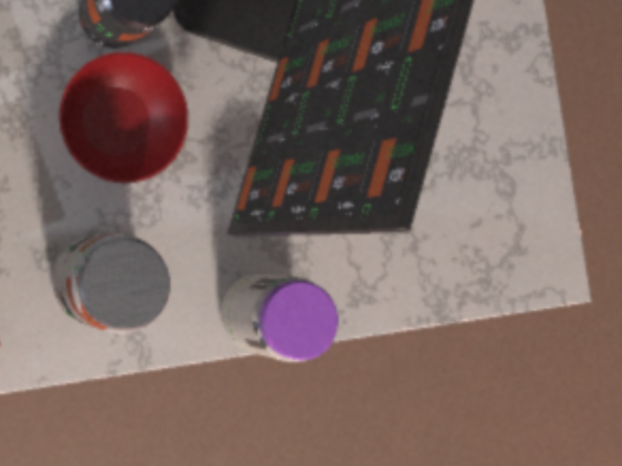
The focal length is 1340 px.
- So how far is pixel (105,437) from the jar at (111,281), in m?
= 0.92
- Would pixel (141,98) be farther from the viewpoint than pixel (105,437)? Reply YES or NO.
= NO
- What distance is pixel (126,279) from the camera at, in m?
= 1.08
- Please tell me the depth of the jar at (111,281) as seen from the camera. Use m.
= 1.07
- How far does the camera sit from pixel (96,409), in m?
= 1.95
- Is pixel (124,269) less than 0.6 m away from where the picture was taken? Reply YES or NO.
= NO
